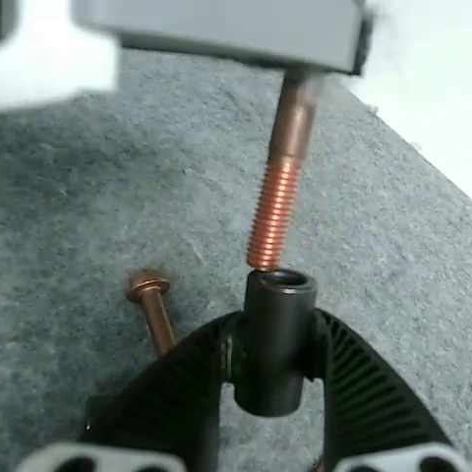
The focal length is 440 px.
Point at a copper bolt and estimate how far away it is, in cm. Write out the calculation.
Position in the image: (300, 88)
Edges: (262, 270), (304, 73)
Apparent size = sqrt((304 - 262)^2 + (270 - 73)^2) = 201 px
Real size: about 5.4 cm
Depth = focal length * real size / apparent size = 440 * 5.4 / 201 = 11.8 cm
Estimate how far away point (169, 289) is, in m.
0.226
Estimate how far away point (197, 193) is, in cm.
28.1
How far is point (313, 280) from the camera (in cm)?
12.2
